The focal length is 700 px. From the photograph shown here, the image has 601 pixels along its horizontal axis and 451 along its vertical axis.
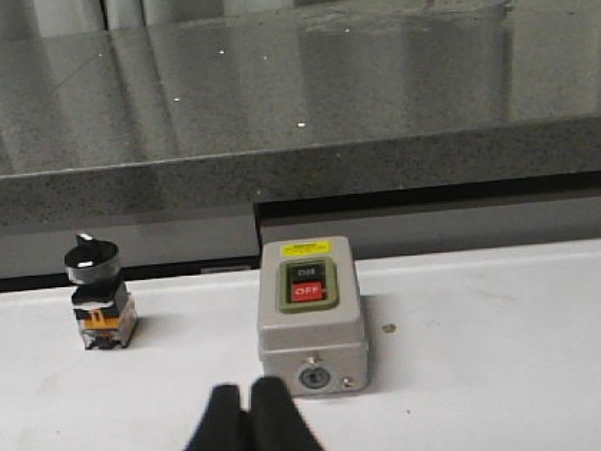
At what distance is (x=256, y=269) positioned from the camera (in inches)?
21.22

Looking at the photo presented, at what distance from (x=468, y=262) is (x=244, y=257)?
0.16 metres

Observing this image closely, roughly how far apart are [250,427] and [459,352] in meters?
0.34

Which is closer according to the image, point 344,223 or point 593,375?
point 593,375

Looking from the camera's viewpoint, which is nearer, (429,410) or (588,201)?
(429,410)

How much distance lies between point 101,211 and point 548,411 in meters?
0.32

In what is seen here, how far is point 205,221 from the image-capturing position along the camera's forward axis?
20.28 inches

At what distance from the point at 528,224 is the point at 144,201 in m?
0.27

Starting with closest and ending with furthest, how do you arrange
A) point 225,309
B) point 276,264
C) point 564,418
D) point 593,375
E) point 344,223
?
point 564,418 → point 593,375 → point 276,264 → point 225,309 → point 344,223

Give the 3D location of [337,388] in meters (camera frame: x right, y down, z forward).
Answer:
(0.020, 0.089, 0.384)

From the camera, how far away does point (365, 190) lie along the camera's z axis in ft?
1.61

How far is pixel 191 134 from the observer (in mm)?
533

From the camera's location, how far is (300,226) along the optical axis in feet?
1.69

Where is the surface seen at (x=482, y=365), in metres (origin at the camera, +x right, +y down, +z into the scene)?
(0.101, 0.078, 0.400)

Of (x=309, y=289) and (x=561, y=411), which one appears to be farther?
(x=309, y=289)

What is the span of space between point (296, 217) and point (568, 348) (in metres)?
0.20

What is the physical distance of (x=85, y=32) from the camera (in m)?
1.01

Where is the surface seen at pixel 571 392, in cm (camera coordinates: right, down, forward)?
(13.9, 8.6, 37.2)

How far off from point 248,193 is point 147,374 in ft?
0.47

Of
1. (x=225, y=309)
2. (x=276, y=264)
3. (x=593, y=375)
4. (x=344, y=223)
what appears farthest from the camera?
(x=344, y=223)

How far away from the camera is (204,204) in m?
0.50

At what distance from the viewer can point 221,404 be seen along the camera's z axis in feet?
0.34

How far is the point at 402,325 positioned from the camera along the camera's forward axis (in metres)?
0.44
